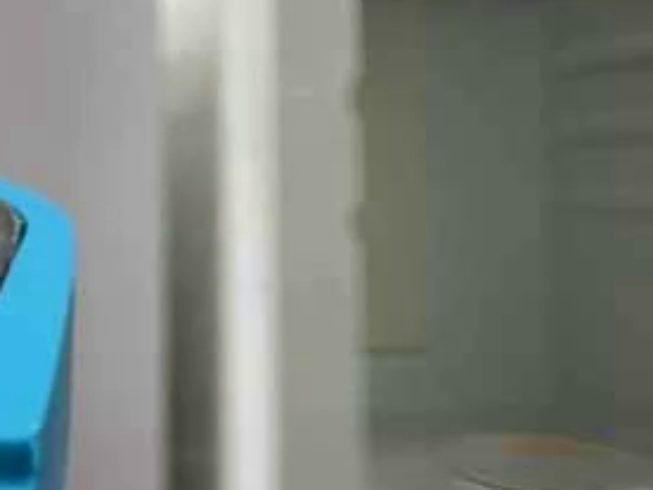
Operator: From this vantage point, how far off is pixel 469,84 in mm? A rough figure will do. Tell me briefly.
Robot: The camera depth at pixel 469,84 is 667 millimetres.
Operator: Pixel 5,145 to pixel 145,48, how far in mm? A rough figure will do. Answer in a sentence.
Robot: The actual distance between pixel 5,145 and pixel 145,48 is close to 66 millimetres.
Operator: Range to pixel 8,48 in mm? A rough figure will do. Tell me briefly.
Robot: The distance from the camera to pixel 8,48 is 338 millimetres.
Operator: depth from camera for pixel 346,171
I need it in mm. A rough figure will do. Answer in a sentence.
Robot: From the viewpoint of this photo, pixel 346,171 is 335 millimetres away.
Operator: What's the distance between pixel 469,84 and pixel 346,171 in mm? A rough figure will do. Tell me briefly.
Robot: The straight-line distance between pixel 469,84 and pixel 346,171 is 351 millimetres.
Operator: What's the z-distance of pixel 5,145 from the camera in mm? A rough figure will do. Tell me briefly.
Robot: The distance from the camera to pixel 5,145 is 339 millimetres.
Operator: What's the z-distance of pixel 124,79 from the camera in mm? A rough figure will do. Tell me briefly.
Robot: The photo places pixel 124,79 at a depth of 369 millimetres.
